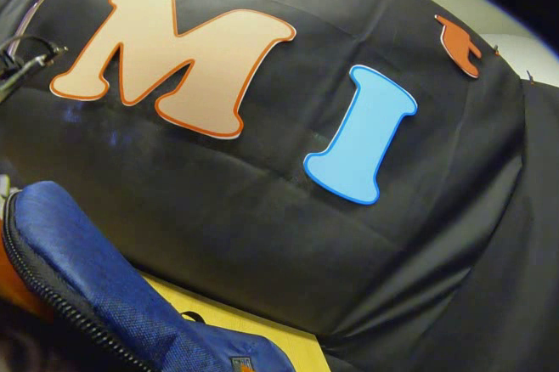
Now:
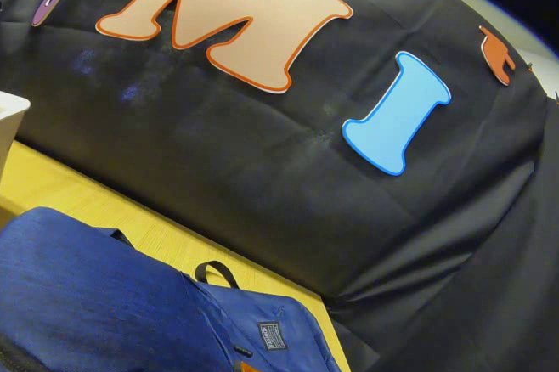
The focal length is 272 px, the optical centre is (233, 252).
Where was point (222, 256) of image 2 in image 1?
[203, 307]
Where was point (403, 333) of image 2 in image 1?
[409, 359]
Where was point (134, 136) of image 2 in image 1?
[103, 198]
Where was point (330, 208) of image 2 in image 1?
[306, 248]
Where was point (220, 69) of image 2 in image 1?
[171, 121]
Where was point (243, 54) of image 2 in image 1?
[190, 102]
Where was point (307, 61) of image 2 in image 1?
[256, 97]
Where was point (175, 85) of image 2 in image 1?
[132, 143]
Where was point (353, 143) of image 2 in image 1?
[318, 178]
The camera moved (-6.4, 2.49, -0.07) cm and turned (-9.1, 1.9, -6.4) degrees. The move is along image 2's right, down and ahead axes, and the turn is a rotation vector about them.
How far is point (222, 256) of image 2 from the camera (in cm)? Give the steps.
In image 1: (203, 307)
Lens distortion: too large to triangulate
Depth by eye ~ 55.3 cm
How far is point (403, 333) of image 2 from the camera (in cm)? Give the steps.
In image 1: (409, 359)
Lens distortion: too large to triangulate
Depth by eye ~ 67.1 cm
